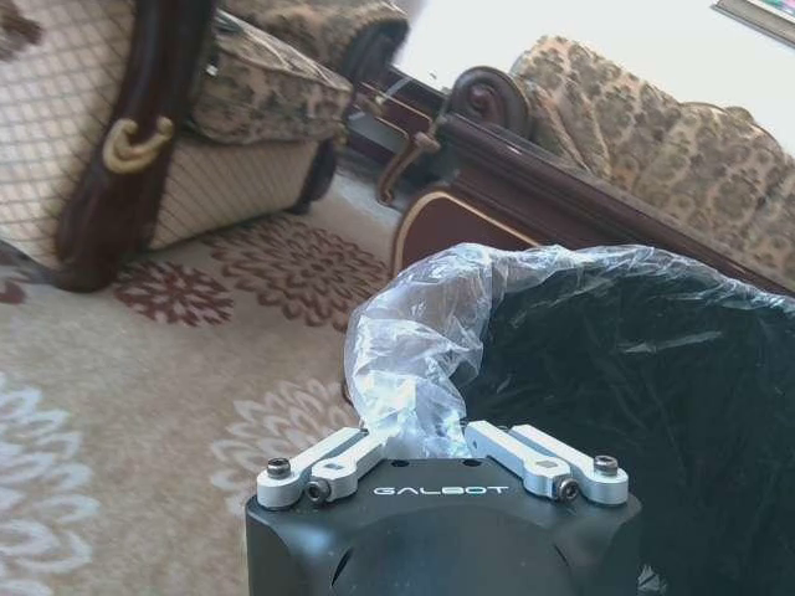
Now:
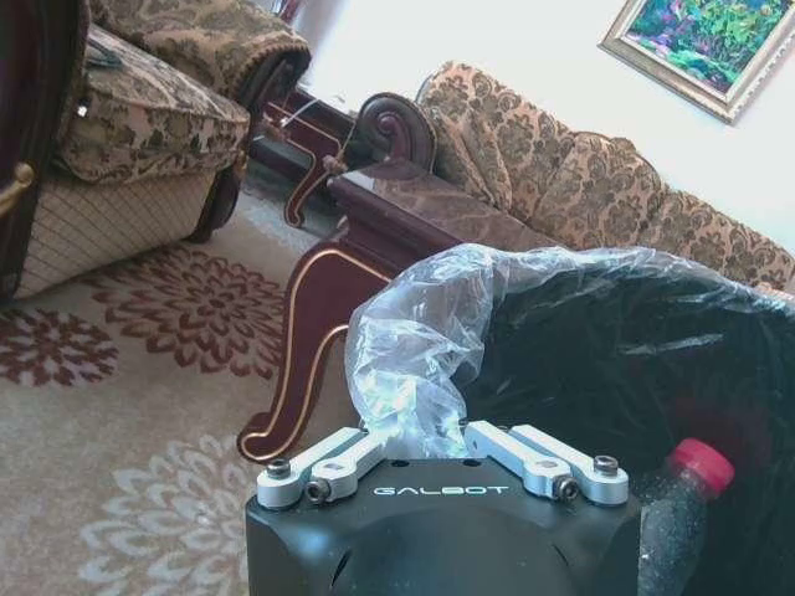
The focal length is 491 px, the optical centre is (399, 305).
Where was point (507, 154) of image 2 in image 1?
[605, 128]
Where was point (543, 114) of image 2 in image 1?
[645, 85]
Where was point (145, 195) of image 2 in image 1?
[257, 160]
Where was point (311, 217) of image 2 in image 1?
[400, 197]
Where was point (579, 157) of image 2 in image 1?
[686, 129]
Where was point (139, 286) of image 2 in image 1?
[249, 248]
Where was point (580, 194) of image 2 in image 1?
[686, 169]
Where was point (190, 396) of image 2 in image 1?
[297, 345]
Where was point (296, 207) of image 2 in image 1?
[387, 186]
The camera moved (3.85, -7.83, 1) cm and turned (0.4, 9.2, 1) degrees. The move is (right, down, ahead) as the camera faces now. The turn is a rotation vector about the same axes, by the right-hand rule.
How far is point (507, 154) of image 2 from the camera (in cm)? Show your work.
Match in image 1: (605, 128)
Lens distortion: small
Corrected for the turn = (605, 128) rotated by (-0.4, -9.2, -1) degrees = (514, 138)
Disparity in y = 138 - 154 = -16 px
Pixels from centre = 138 - 305 = -167 px
Depth = (focal length * move down - pixels from centre * move ahead) / disparity = (491 * (-7.83) - (-167) * 1) / (-16) = (-3844.53 - (-167)) / (-16) = -3677.53 / (-16) = 229.8 cm
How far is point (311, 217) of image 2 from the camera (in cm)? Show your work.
Match in image 1: (400, 197)
Lens distortion: small
Corrected for the turn = (400, 197) rotated by (-0.4, -9.2, -1) degrees = (319, 200)
Disparity in y = 200 - 217 = -17 px
Pixels from centre = 200 - 305 = -105 px
Depth = (focal length * move down - pixels from centre * move ahead) / disparity = (491 * (-7.83) - (-105) * 1) / (-17) = (-3844.53 - (-105)) / (-17) = -3739.53 / (-17) = 220.0 cm
